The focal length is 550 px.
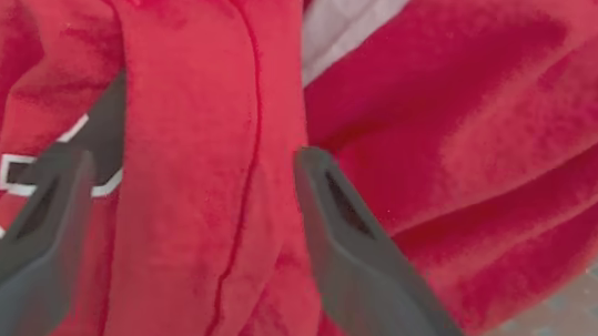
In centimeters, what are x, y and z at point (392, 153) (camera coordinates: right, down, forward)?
(2.6, -0.4, 16.2)

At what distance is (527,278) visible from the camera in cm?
16.8

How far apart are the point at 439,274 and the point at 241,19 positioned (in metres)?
0.091

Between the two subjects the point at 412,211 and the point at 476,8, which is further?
the point at 412,211

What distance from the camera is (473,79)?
14.6cm

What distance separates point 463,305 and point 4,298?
136 mm

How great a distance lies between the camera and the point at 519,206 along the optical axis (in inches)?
6.18

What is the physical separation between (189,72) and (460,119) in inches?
2.80

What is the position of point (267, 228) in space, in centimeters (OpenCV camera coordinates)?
(-0.8, 1.5, 14.1)

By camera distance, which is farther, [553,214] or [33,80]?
[553,214]

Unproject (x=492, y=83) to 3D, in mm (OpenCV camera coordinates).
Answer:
(48, -21, 143)

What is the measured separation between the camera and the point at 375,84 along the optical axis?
159 millimetres

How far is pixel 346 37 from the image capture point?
162 millimetres

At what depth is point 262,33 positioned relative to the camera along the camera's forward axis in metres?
0.147

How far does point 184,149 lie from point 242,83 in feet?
0.076

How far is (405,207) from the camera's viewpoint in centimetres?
16.0

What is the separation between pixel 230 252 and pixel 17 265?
0.067 metres

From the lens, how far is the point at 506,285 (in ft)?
0.558

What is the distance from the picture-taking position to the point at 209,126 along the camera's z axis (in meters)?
0.133
